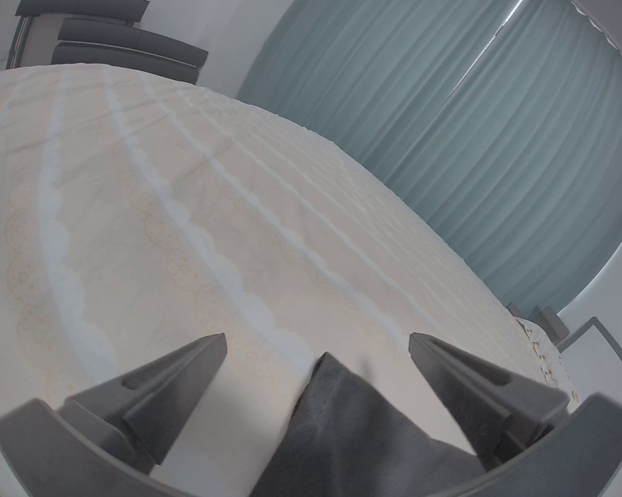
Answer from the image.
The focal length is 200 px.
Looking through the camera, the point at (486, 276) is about 108.4 cm away.
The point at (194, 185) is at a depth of 14.6 cm.
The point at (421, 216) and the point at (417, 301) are 117.9 cm apart.
